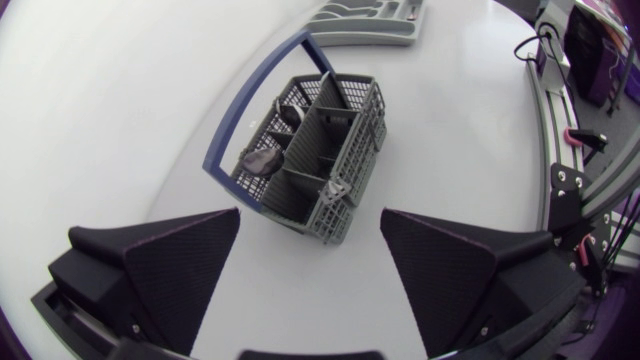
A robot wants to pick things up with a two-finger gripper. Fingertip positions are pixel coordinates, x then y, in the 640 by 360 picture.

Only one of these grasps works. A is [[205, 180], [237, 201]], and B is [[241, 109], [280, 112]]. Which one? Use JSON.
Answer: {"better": "B", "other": "off_balance"}

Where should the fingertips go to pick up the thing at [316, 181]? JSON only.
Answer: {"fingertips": [[258, 95], [282, 94]]}

